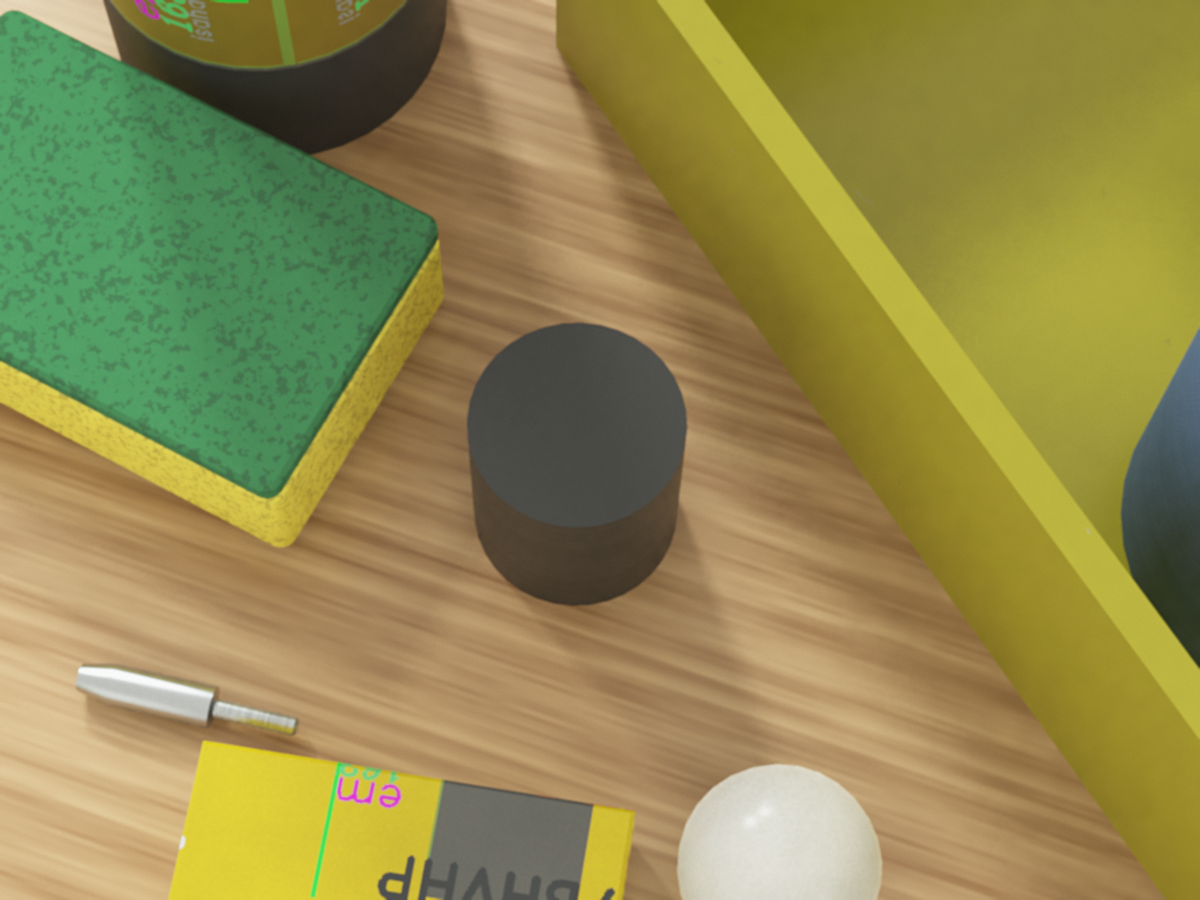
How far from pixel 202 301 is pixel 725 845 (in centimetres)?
15.4

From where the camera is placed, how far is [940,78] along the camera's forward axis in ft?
2.054

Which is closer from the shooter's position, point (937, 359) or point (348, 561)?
point (937, 359)

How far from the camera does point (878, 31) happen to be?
630mm

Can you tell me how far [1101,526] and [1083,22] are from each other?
12.2 centimetres

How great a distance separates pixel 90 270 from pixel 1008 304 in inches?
7.75

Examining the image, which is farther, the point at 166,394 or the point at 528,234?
the point at 528,234

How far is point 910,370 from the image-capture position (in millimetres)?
531

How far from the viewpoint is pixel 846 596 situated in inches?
23.02

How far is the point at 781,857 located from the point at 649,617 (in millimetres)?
76

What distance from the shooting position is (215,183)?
57.7 cm

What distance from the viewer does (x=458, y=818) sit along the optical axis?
1.766 ft

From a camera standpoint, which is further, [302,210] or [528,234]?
[528,234]

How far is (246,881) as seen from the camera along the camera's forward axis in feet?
1.750

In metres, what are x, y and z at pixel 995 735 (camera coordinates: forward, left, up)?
(0.574, -0.082, -0.059)

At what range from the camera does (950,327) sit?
23.78 inches

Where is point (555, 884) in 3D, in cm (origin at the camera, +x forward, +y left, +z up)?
(53.4, 0.9, -8.3)
